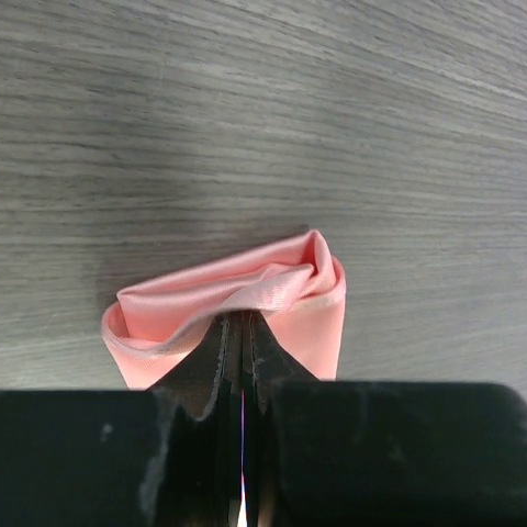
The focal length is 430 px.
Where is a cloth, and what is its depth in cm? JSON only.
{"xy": [289, 279], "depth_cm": 14.9}
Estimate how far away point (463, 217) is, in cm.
20.5
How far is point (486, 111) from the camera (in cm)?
17.5
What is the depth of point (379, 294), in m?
0.204
